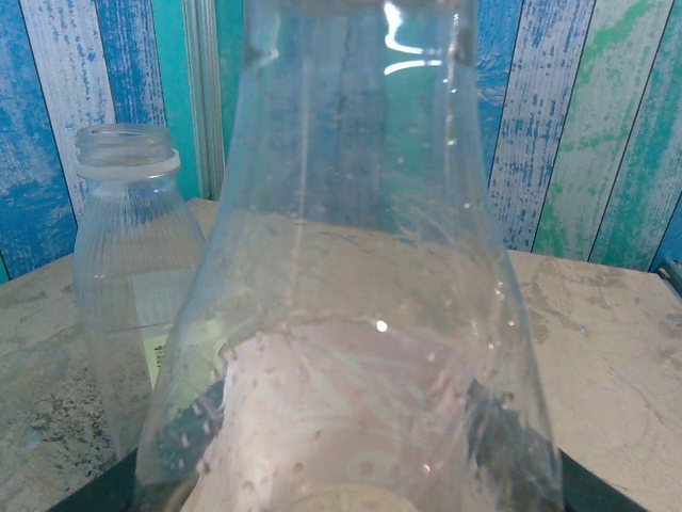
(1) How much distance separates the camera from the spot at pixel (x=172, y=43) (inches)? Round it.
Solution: I'd estimate 25 inches.
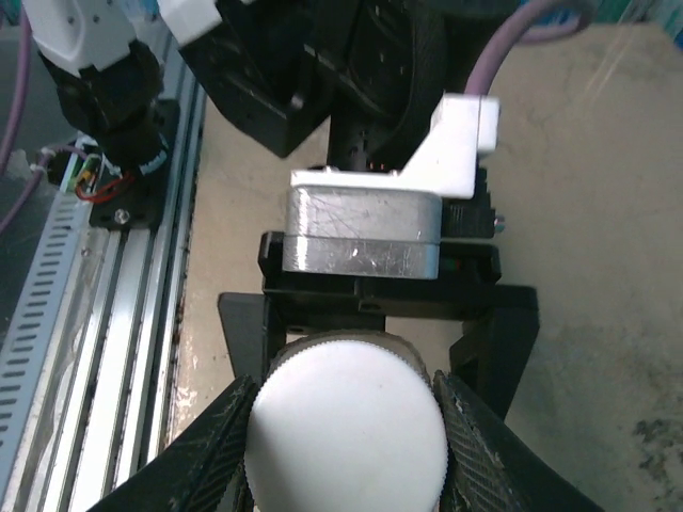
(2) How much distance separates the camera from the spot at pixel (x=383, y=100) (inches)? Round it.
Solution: I'd estimate 7 inches.
